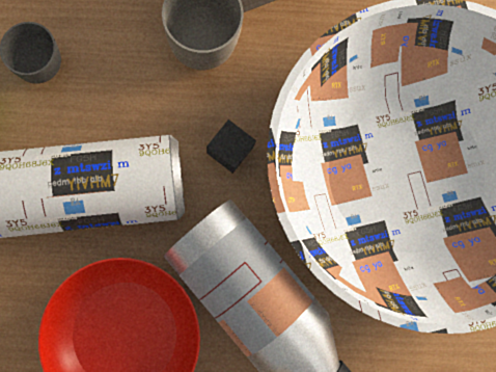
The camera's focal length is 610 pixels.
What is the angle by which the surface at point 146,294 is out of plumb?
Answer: roughly 89 deg
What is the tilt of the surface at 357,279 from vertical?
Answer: roughly 40 deg
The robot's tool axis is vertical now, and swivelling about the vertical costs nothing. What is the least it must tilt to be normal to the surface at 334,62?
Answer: roughly 55 deg
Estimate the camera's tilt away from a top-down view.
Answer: roughly 9 deg
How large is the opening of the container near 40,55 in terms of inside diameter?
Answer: roughly 0.034 meters
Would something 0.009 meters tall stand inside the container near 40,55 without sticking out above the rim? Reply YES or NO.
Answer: YES
